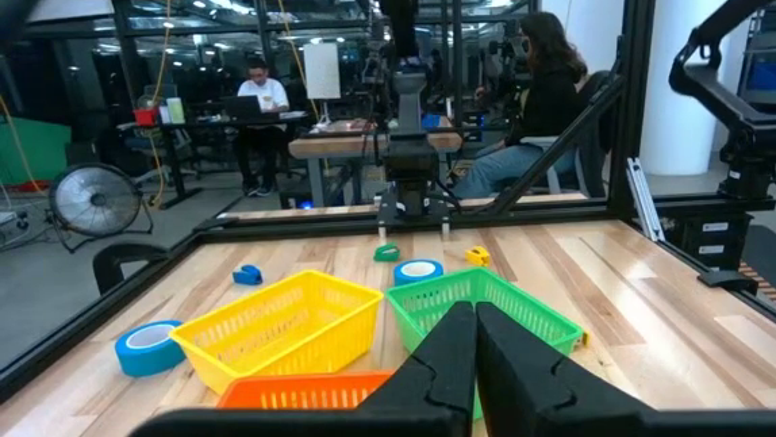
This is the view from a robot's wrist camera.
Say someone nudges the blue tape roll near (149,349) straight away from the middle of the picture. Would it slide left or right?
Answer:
left
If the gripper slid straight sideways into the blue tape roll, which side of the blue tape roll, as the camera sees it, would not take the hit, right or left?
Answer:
left
